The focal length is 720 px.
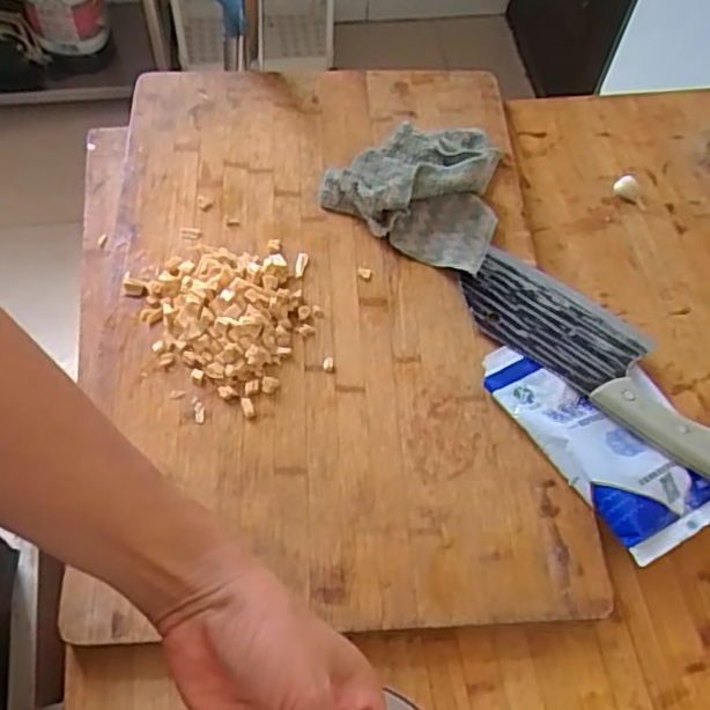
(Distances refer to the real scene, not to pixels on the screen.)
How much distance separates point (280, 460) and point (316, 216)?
0.216m

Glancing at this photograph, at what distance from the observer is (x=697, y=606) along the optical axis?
0.471 meters

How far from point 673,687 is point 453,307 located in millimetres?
292

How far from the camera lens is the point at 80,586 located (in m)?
0.436

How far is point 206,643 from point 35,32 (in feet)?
4.958

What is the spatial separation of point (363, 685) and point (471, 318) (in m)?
0.306

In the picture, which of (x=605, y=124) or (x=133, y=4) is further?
(x=133, y=4)

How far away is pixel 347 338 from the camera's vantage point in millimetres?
542

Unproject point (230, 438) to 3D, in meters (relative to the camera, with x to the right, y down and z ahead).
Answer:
(-0.085, 0.057, 0.494)

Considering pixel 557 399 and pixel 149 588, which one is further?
pixel 557 399

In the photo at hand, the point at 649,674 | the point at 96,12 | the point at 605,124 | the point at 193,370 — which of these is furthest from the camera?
the point at 96,12

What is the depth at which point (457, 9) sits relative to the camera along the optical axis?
1711mm

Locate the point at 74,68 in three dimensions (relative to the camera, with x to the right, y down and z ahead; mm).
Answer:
(-575, -587, 1485)

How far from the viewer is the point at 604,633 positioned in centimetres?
45.9

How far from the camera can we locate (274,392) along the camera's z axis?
0.509 m

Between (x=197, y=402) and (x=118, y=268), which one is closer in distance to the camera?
(x=197, y=402)

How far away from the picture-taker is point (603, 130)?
2.277 ft

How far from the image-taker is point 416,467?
1.613ft

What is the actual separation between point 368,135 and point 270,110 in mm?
91

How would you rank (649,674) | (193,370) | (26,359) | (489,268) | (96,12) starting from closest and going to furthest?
(26,359), (649,674), (193,370), (489,268), (96,12)

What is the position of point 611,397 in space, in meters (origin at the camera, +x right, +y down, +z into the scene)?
(0.182, 0.030, 0.514)

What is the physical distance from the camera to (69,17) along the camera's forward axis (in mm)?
1399

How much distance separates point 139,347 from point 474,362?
244 mm
